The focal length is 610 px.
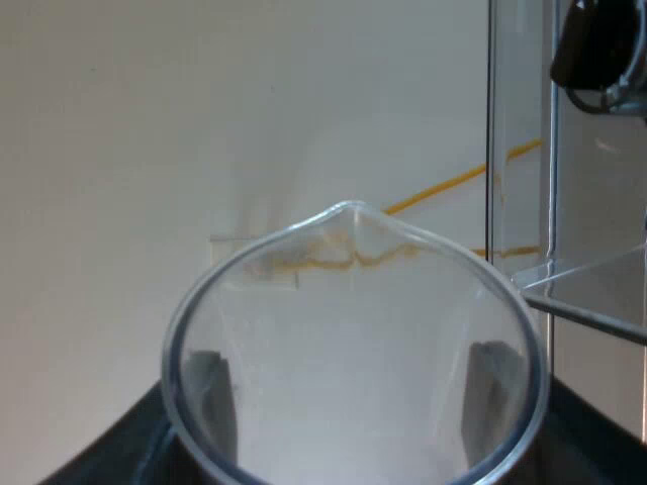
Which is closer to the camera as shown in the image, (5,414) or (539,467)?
(539,467)

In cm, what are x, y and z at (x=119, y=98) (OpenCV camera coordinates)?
(-28.6, -21.6, 83.5)

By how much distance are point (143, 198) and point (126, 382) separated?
0.259 meters

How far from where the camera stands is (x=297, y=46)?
87.4 cm

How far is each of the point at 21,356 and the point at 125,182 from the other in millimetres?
275

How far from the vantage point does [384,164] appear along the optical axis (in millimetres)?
910

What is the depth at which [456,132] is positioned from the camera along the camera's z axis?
922 mm

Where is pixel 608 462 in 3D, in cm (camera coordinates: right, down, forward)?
(3.3, 2.5, 7.4)

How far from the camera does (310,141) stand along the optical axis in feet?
2.915

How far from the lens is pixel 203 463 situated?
0.099 meters

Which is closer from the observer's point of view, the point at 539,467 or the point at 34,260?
the point at 539,467

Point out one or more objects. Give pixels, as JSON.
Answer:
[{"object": "clear bean hopper", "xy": [596, 283]}, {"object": "clear measuring glass", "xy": [354, 303]}]

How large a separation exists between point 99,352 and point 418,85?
59.5 centimetres

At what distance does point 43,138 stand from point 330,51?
40.9cm

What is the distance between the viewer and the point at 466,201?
0.918 meters

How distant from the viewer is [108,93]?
2.730ft

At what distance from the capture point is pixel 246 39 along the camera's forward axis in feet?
2.825
